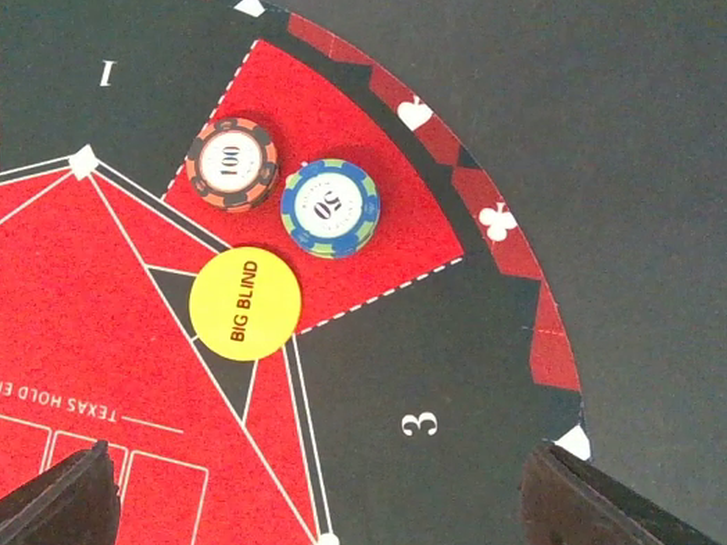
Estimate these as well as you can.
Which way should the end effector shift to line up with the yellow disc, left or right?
left

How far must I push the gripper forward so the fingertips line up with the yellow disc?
0.132 m

